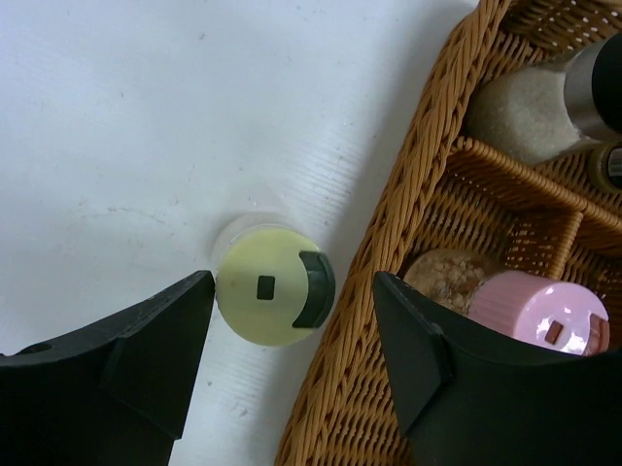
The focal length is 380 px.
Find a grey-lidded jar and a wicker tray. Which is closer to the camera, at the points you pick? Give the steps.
Grey-lidded jar: at (556, 107), depth ≈ 19.5 cm
Wicker tray: at (454, 193), depth ≈ 26.2 cm
Depths: 19.5 < 26.2
Closer: grey-lidded jar
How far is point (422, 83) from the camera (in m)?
0.263
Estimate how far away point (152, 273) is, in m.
0.241
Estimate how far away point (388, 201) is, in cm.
24.4
